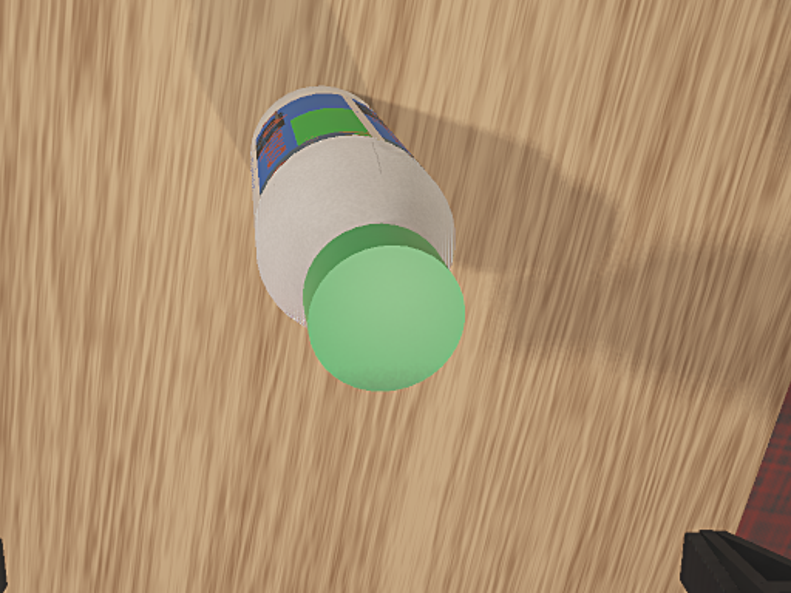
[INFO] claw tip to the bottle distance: 66 mm
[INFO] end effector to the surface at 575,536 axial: 217 mm
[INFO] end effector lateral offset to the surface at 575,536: right: 98 mm
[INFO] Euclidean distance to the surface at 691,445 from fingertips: 284 mm
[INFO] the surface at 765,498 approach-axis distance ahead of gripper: 227 mm
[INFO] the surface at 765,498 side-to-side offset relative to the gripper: right: 183 mm
